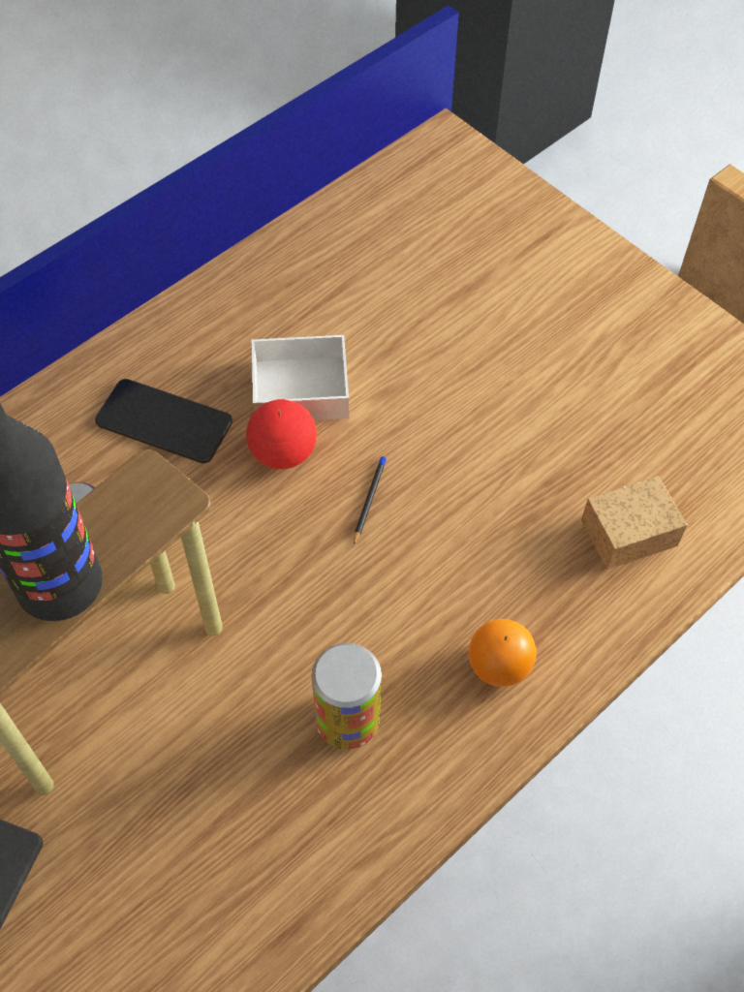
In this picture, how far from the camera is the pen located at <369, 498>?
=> Roughly 1.38 metres
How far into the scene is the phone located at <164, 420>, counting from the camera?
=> Roughly 1.43 metres
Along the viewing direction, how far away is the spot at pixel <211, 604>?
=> Roughly 1.24 metres
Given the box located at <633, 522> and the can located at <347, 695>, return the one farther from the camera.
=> The box
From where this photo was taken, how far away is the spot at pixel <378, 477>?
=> Roughly 1.40 metres
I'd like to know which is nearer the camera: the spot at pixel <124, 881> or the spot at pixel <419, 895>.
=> The spot at pixel <124, 881>
